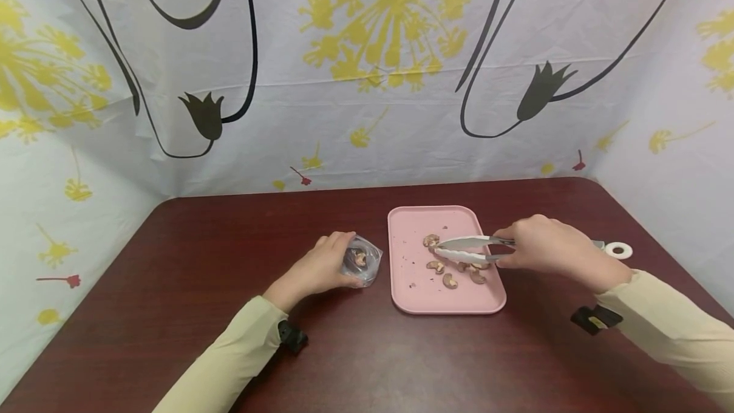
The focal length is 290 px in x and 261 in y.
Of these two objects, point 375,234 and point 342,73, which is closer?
point 342,73

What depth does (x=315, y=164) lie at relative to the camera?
61.4cm

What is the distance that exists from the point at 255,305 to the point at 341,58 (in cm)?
41.6

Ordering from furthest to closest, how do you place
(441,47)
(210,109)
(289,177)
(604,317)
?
(289,177), (210,109), (441,47), (604,317)

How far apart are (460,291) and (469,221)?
0.161 metres

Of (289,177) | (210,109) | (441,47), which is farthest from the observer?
(289,177)

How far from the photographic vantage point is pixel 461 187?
0.682 metres

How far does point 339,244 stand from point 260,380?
0.745ft

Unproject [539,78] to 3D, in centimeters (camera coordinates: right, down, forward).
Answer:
(28.8, -23.8, 48.8)

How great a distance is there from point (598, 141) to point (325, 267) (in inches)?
23.89

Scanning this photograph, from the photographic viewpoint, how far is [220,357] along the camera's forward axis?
0.324m

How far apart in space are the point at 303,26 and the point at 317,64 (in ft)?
0.187

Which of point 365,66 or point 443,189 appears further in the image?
point 443,189

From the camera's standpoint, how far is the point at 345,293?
48.1 cm

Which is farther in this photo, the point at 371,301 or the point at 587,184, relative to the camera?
the point at 587,184

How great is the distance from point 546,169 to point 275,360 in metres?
0.658

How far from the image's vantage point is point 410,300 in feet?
1.488

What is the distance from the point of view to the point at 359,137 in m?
0.572

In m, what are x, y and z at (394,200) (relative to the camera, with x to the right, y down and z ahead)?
(0.062, -0.015, 0.651)

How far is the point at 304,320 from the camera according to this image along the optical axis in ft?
1.461

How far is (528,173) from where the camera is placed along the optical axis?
0.647 m

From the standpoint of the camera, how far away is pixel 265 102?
0.505 metres

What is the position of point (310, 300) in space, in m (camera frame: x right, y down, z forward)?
(-0.092, 0.171, 0.473)
